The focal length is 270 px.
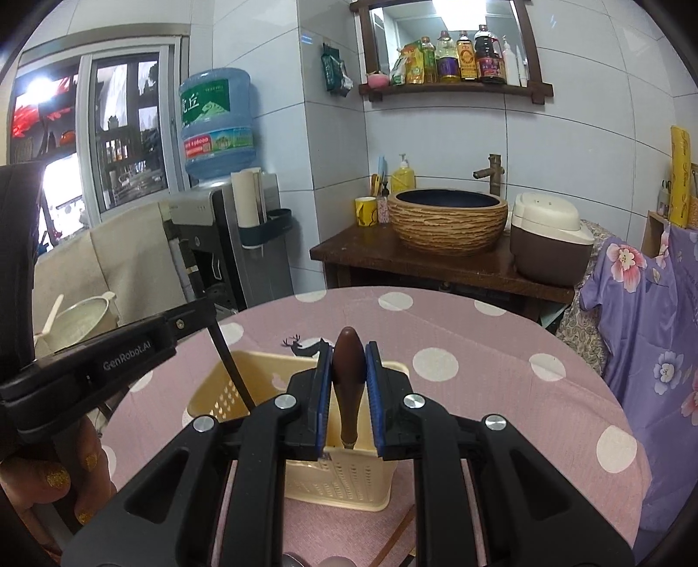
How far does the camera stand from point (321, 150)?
0.828 metres

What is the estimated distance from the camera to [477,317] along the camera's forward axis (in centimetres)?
46.0

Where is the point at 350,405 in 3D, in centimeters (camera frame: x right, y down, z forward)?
(0.2, 5.6, 11.3)

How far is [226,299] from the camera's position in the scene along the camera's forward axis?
0.913 m

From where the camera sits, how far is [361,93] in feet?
3.018

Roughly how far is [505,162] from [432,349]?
84.3cm

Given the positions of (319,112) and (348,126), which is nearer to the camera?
(319,112)

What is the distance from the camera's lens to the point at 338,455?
0.126 metres

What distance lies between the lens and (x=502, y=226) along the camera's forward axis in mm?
667

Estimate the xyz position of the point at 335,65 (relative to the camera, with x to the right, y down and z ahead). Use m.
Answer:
(-0.041, -0.753, 0.705)

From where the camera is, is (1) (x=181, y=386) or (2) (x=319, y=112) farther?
(2) (x=319, y=112)

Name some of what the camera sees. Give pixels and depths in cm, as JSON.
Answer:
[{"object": "brown-handled spoon", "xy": [349, 362], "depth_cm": 10.6}, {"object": "rice cooker", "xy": [549, 237], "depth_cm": 46.0}, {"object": "woven basin", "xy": [446, 222], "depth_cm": 64.2}]

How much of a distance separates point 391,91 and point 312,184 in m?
0.522

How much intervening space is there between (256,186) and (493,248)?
28.96 inches

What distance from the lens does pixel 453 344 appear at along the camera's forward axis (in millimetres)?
405

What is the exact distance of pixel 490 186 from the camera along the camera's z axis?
82.9 centimetres

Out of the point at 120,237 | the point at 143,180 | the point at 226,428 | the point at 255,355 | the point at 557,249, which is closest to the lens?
the point at 226,428

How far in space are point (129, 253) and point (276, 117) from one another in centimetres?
71.8
